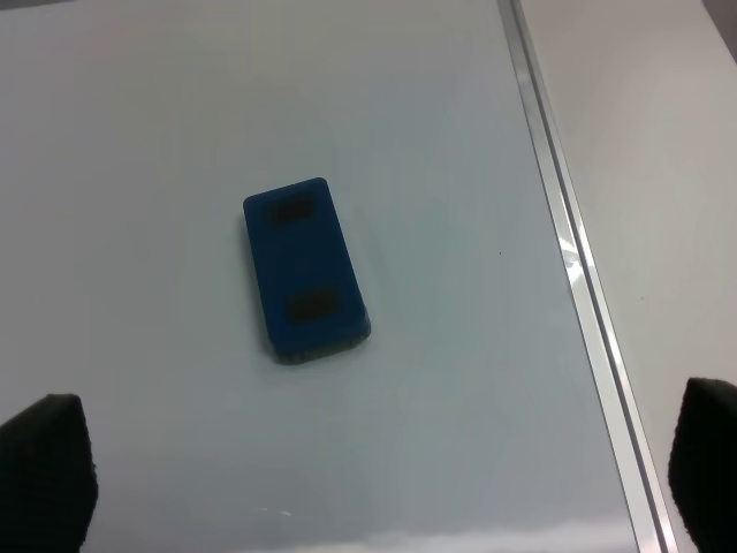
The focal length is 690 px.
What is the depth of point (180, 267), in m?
0.44
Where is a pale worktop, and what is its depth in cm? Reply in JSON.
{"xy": [656, 174], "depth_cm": 44.2}
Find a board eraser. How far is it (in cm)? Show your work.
Location: (305, 269)
Edge pixels: (258, 284), (349, 258)
Size in pixels = √((349 - 258)² + (284 - 258)²) = 95 px
True size ≈ 5.5 cm
Depth = focal length · true size / size in pixels = 690 · 5.5 / 95 = 39.9 cm
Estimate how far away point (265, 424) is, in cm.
36.8
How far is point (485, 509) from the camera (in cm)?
32.9
